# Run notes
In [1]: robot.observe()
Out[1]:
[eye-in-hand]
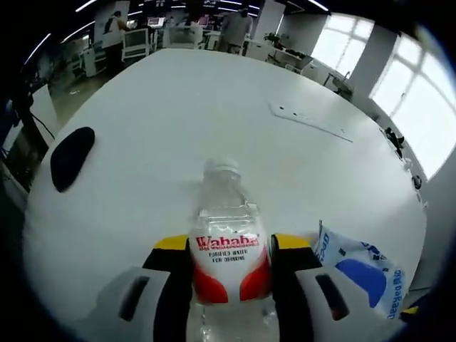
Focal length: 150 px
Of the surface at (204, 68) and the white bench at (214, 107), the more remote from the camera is the surface at (204, 68).
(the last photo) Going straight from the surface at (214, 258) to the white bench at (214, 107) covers 0.24 meters.
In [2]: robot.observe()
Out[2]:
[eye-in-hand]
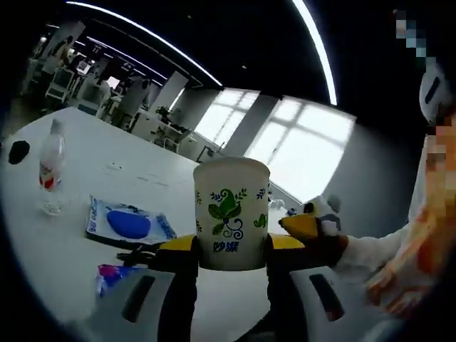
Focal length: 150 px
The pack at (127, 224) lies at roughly 0.25 meters from the camera.
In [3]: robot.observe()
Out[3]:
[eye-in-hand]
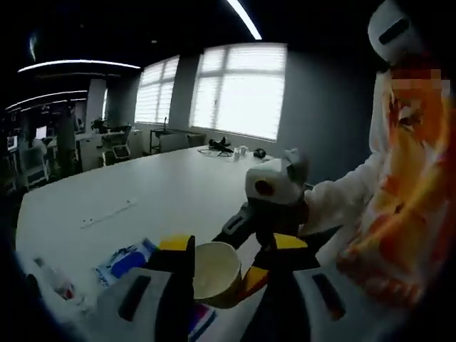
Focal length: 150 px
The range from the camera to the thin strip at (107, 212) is 0.41 meters.
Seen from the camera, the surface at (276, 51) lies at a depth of 1.88 meters.
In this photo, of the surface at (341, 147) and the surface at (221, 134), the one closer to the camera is the surface at (341, 147).
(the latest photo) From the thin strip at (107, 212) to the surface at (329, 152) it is 2.44 meters.
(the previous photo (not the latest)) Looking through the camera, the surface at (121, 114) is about 2.08 meters away.
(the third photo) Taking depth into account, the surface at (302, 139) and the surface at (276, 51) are 1.59 meters apart.
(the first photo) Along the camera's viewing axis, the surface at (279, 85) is 0.43 meters out.
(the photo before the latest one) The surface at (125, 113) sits 2.10 meters from the camera.
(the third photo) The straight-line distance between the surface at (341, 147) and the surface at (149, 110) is 4.40 meters.
